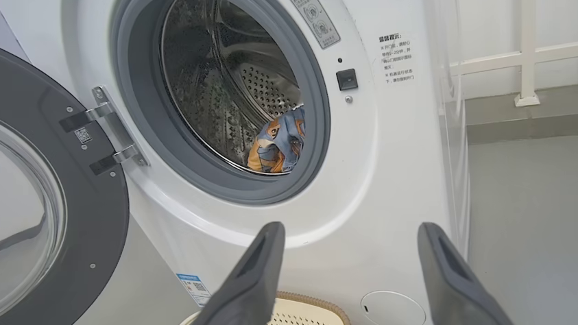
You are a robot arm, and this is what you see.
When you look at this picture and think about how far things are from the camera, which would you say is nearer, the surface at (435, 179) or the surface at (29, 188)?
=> the surface at (435, 179)
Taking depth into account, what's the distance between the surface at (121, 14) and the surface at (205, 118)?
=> around 273 millimeters
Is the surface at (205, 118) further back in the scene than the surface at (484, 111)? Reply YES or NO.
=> NO
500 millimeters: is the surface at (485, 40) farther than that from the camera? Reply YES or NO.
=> YES
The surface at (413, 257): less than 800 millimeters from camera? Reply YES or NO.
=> YES
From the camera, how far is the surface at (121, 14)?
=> around 452 millimeters
